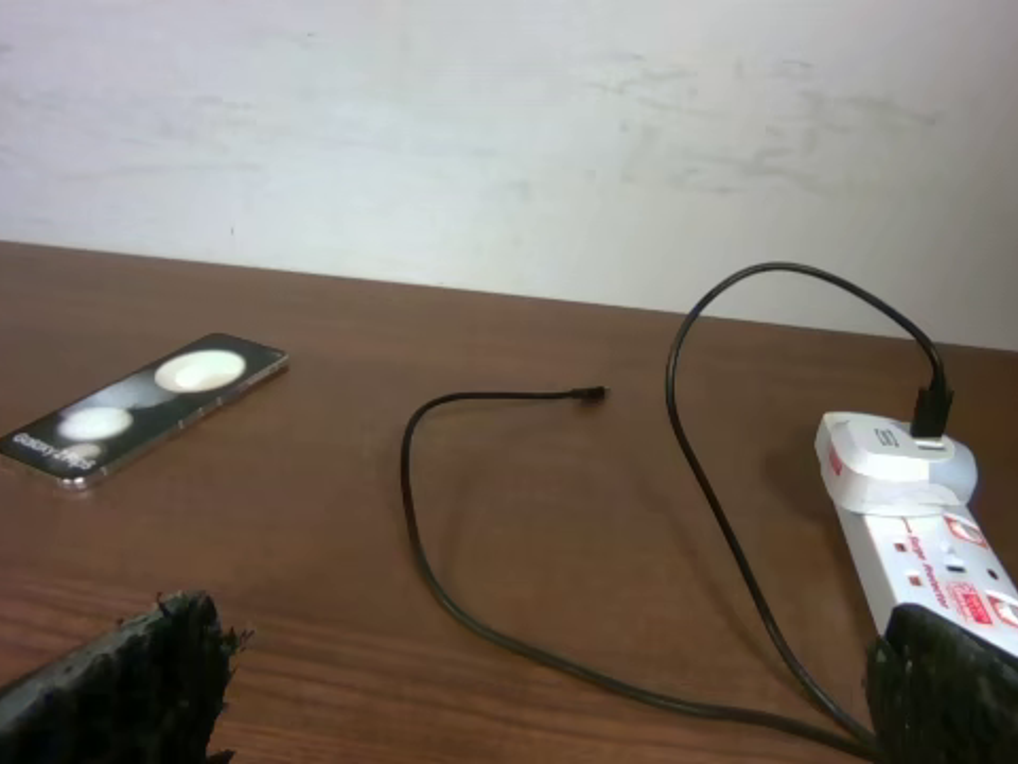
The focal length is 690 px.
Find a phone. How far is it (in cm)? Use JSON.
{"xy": [88, 438], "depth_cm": 39.4}
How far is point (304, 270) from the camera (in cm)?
64.6
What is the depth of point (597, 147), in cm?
56.6
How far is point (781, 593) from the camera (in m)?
0.335
